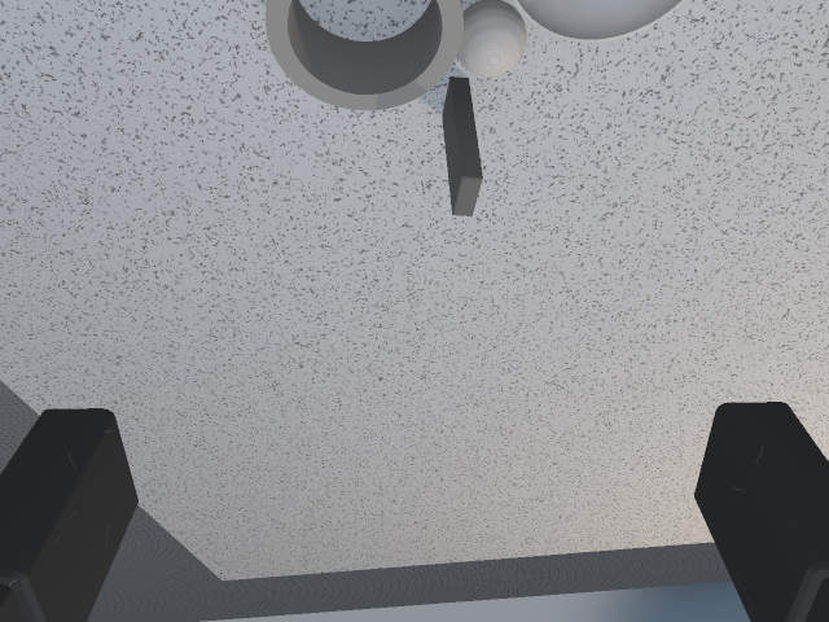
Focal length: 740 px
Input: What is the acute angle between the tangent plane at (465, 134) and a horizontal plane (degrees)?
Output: 90
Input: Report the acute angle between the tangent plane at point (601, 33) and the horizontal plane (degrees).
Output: 74
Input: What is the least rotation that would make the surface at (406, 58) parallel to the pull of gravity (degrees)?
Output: 0
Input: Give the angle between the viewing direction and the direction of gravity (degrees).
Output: 54
